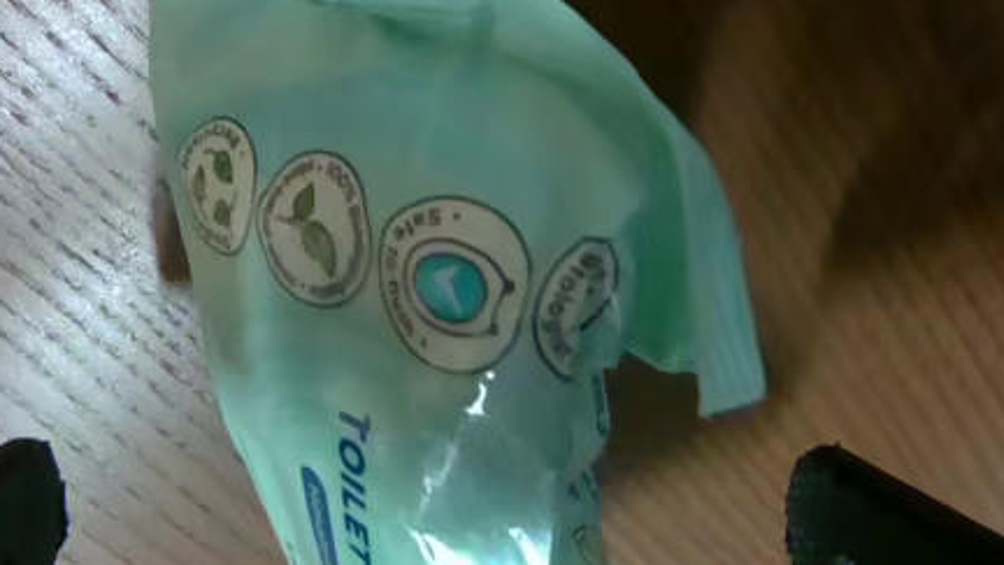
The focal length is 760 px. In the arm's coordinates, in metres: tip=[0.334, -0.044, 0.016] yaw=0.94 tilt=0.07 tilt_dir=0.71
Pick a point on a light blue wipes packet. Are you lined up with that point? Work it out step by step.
Light blue wipes packet: at (454, 212)
Where the gripper would land: (403, 341)
Gap right in the picture ≈ 0.003 m
Gap up in the picture ≈ 0.045 m
Picture right, in the arm's axes = (cos(yaw), sin(yaw)) = (cos(0.94), sin(0.94)) = (0.590, 0.808)
Picture up, in the arm's axes = (-sin(yaw), cos(yaw)) = (-0.808, 0.590)
Move = gap right · picture right + gap up · picture up = 0.003 · (0.590, 0.808) + 0.045 · (-0.808, 0.590) = (-0.035, 0.029) m
Target = tip + move = (0.334, -0.044) + (-0.035, 0.029) = (0.299, -0.015) m
Length of the move = √((-0.035)² + 0.029²) = 0.045 m
Lined up (within 0.02 m)? 0.045 ≥ 0.02, so no
